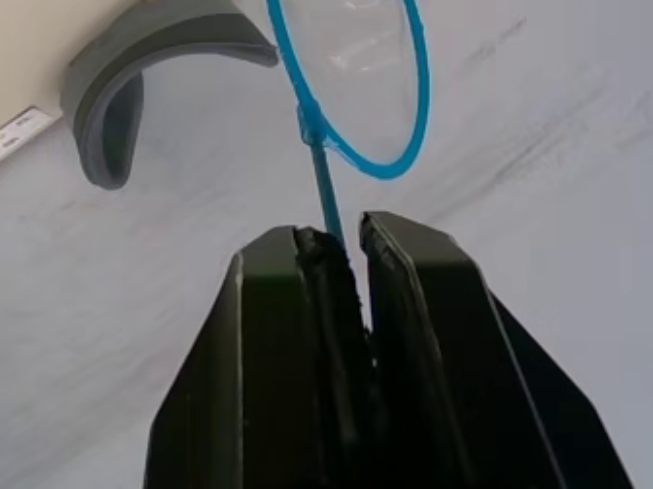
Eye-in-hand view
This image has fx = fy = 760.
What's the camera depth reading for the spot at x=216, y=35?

55.7 cm

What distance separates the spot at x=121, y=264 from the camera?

74.7 cm

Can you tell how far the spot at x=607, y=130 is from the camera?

68.2 cm

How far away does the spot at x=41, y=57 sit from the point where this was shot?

55.7 cm

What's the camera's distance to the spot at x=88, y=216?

74.5 cm

